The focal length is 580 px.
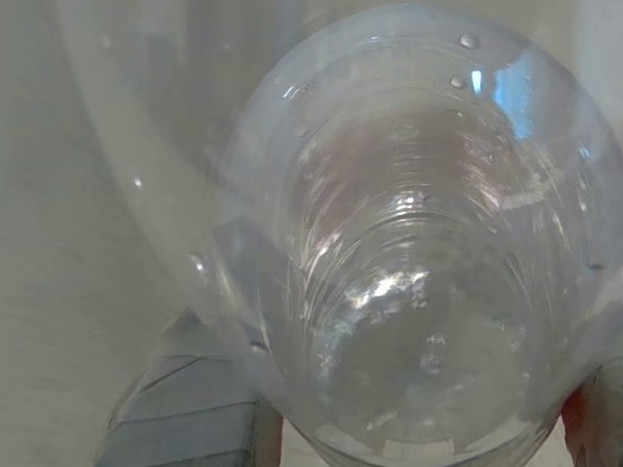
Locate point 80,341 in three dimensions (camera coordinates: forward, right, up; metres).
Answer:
(0.209, -0.080, -0.038)

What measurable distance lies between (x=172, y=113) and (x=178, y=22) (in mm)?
54

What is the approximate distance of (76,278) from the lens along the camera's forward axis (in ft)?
0.723

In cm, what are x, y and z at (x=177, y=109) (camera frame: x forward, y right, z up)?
(26.9, -6.0, 5.6)

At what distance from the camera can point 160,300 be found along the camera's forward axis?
0.216m

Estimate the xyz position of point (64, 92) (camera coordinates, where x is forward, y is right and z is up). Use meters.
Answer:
(0.265, -0.108, 0.062)

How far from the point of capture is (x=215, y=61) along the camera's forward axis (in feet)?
0.920

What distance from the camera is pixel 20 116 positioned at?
25.8 cm

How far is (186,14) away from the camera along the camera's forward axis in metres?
0.291

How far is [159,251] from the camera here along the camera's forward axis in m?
0.229

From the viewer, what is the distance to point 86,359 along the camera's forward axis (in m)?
0.205

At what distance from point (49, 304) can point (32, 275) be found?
0.047ft

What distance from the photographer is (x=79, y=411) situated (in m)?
0.197

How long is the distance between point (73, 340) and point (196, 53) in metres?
0.146

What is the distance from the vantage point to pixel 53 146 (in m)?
0.250
